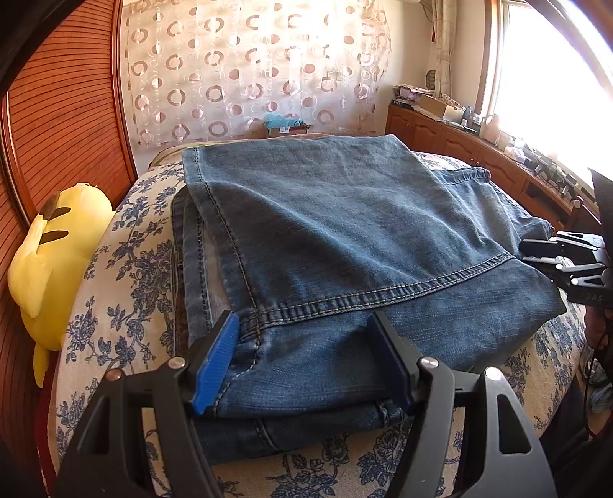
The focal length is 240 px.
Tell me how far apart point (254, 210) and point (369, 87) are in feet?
7.119

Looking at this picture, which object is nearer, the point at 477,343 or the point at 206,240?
the point at 477,343

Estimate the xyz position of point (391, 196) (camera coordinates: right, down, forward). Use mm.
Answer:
(79, -53, 200)

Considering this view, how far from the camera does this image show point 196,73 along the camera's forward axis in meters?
1.273

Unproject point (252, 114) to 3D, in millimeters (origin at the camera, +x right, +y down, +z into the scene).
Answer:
(-426, -1155, 1658)

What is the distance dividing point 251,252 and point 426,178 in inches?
8.15

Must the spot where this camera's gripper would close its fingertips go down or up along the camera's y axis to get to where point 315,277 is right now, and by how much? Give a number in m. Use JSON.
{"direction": "up", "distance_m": 0.022}

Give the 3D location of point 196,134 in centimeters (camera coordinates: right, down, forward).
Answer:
(-89.5, -99.9, 162.8)

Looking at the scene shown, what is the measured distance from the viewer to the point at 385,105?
182.4 centimetres

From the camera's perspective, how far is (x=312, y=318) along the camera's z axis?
11.7cm

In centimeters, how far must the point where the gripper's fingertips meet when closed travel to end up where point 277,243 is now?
4.7

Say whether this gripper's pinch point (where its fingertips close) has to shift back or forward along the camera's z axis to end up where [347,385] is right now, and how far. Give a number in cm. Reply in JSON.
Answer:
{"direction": "back", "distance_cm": 3.9}

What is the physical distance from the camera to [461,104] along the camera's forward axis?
138.0 cm

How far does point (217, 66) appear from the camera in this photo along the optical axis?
50.55 inches

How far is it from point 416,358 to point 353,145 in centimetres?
21.8

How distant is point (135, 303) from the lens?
13.7 cm

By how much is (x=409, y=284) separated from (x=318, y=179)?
119mm

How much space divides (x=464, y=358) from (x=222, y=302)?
14.1 cm

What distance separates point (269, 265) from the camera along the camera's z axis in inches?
5.33

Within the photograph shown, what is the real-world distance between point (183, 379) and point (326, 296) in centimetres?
8.3

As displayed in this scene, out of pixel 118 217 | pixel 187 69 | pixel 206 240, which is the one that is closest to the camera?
pixel 206 240

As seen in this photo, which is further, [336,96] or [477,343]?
[336,96]

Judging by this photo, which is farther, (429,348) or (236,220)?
(236,220)

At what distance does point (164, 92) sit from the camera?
1287 mm

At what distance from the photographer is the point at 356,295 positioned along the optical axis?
0.126 m

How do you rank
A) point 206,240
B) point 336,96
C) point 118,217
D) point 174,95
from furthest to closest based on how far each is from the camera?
point 336,96, point 174,95, point 118,217, point 206,240

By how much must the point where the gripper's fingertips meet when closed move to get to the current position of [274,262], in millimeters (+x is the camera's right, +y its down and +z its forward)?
(-17, -30, 6)
